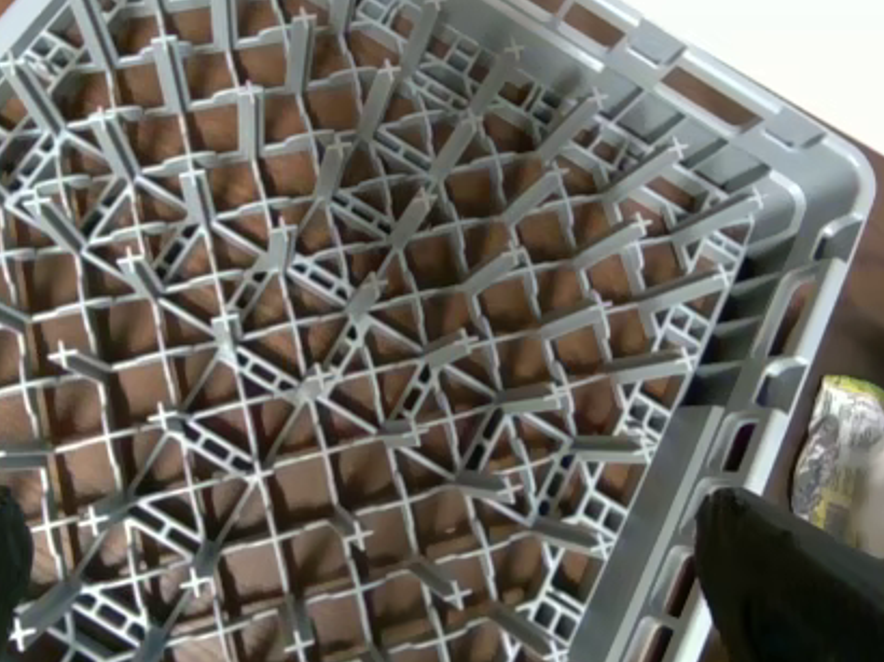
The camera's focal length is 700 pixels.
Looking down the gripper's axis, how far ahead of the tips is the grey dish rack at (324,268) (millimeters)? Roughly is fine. Roughly 324 millimetres.
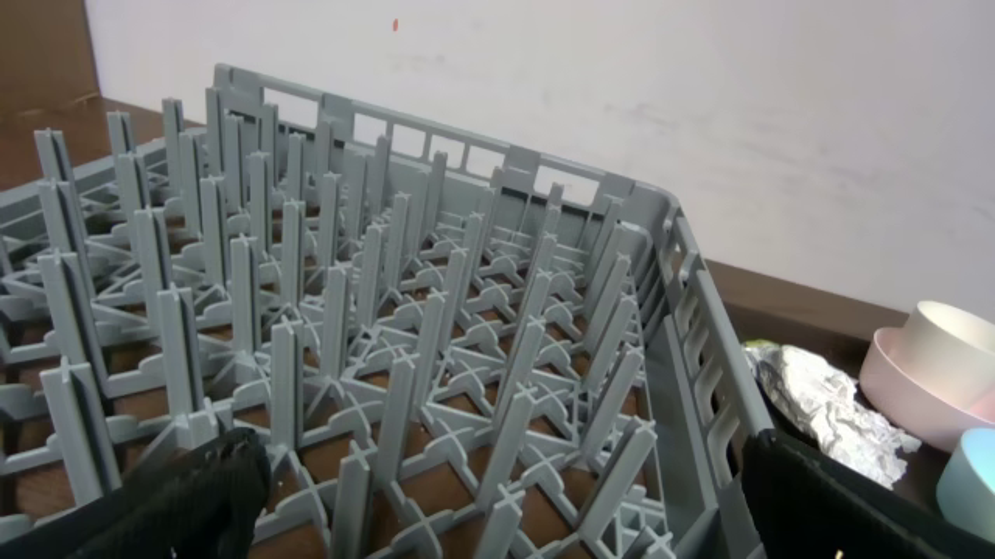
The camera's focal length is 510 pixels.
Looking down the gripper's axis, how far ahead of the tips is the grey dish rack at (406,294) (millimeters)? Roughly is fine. Roughly 288 millimetres.
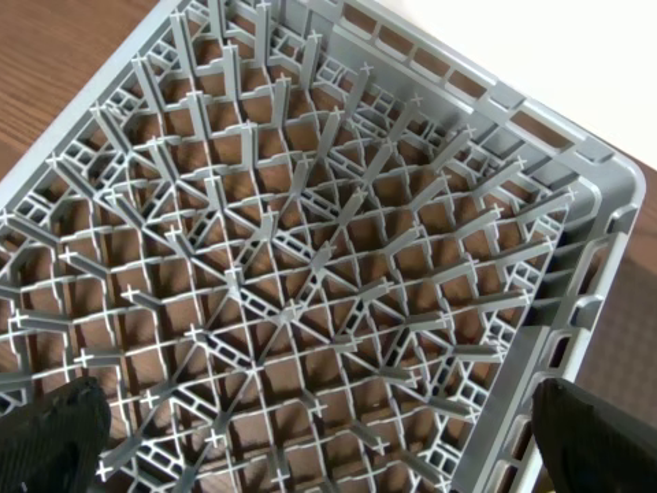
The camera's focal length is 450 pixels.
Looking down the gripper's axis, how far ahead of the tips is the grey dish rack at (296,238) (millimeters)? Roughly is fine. Roughly 323 millimetres.
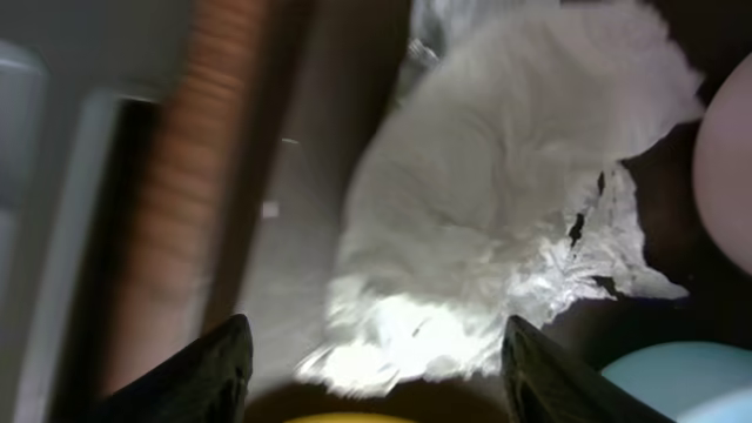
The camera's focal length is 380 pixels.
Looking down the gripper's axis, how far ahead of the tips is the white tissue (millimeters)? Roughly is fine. Roughly 75 millimetres.
